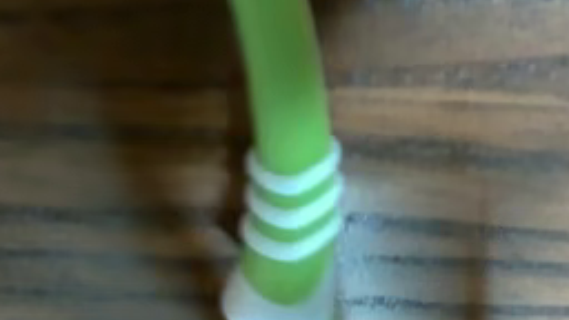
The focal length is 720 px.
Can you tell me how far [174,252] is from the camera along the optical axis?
0.081 meters

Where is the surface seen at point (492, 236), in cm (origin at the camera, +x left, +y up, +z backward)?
(-2.4, -0.9, -7.9)

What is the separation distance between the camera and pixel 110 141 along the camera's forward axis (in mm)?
73

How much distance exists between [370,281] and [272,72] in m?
0.030

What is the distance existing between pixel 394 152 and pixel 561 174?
1.9 cm

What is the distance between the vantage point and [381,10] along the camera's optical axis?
6.5cm

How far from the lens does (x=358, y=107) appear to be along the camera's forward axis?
0.231 feet

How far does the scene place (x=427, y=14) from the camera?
2.57 inches

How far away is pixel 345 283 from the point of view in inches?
3.28

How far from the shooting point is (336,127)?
71 mm

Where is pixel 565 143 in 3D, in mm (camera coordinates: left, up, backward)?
(-29, 2, -73)

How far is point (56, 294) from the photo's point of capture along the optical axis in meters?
0.084

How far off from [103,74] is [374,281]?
0.123 ft

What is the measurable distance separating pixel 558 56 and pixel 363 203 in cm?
2.5

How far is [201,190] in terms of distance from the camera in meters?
0.076

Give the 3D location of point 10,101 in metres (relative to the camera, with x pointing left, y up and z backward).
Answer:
(0.025, 0.005, -0.071)
